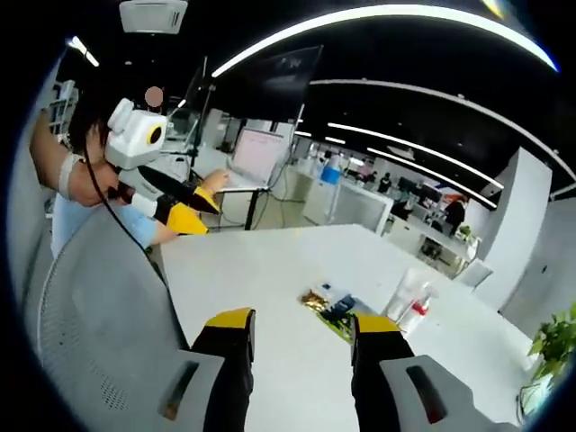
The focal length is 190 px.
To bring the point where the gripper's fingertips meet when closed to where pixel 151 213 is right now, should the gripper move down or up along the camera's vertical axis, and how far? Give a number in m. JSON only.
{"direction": "up", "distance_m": 0.068}

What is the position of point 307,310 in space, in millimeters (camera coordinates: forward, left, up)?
(405, -18, -196)

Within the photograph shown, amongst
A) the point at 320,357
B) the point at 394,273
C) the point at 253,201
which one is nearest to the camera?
the point at 320,357

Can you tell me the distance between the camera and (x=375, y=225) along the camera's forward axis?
4.228 ft

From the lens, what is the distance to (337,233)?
950mm

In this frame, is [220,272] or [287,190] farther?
[287,190]

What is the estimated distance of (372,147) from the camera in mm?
5097

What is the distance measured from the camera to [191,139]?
118.3 centimetres

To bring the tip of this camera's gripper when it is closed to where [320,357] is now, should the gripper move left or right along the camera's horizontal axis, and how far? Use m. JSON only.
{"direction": "right", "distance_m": 0.028}

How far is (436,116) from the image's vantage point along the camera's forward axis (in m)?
2.292

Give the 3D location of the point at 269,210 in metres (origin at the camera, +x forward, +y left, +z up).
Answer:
(3.152, 0.502, 0.253)

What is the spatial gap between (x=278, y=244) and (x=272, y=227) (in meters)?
1.940

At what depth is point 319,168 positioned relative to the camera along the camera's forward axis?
329.4 cm

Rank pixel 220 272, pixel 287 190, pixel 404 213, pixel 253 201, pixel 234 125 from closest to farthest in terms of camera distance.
pixel 220 272, pixel 253 201, pixel 404 213, pixel 287 190, pixel 234 125

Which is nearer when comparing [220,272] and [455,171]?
[220,272]

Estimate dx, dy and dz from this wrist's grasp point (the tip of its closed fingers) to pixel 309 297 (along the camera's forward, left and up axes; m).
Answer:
(0.320, -0.012, -0.123)

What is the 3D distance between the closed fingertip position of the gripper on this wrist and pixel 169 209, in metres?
0.173

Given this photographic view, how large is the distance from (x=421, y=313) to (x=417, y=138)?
4819 mm

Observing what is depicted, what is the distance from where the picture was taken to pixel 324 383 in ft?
0.776

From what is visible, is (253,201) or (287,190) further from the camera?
(287,190)

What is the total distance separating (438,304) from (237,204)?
2098mm

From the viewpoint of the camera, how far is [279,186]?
12.748ft

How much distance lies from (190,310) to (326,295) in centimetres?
33.3

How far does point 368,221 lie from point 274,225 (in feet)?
5.184

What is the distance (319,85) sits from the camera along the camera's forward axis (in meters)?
3.244

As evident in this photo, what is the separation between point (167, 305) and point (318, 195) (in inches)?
116.42

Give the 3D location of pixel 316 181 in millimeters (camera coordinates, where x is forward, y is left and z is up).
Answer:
(3131, -280, 737)
